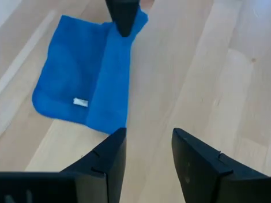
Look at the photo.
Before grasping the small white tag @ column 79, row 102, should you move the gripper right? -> no
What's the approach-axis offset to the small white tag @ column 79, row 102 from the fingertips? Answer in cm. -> Something like 13.5 cm.
